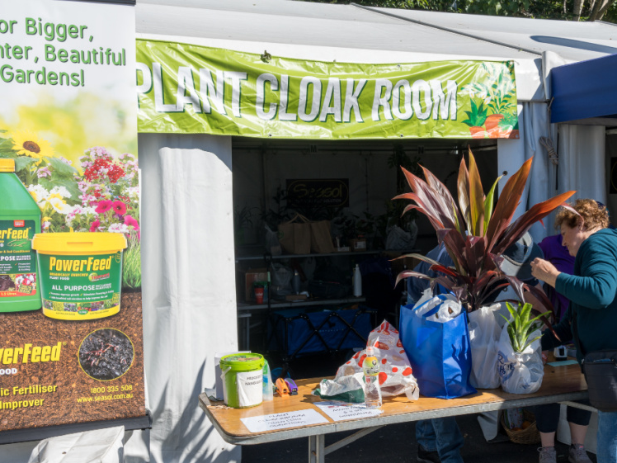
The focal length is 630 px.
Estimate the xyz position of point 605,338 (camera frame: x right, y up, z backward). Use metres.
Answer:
(1.31, -0.47, -2.71)

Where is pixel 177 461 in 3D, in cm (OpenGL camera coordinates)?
(-76, -134, -377)

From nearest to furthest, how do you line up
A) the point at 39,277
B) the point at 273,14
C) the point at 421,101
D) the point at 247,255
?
the point at 39,277 < the point at 421,101 < the point at 273,14 < the point at 247,255

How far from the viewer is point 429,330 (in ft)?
9.28

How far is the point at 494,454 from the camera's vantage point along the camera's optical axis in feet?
13.3

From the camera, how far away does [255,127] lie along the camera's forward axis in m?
3.76

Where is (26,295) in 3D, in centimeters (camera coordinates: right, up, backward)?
(-147, -34, -344)

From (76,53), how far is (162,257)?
119 cm

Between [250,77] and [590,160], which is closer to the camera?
[250,77]

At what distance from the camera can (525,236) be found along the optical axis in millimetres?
3695

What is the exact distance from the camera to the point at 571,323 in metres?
2.98

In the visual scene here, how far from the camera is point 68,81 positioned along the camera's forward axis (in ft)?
11.2

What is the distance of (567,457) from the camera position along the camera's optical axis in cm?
393

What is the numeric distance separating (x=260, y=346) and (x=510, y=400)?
14.2ft

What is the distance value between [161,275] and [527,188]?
8.39 feet

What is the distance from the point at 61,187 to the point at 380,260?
3.98 m

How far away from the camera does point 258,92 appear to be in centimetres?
375

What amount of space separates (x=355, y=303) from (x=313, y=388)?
344cm

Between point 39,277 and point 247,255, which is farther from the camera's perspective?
point 247,255

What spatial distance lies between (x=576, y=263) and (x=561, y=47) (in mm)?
2955

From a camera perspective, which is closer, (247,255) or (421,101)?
(421,101)

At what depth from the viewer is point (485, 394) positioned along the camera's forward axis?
292 centimetres

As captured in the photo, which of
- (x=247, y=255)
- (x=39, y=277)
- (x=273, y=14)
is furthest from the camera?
(x=247, y=255)
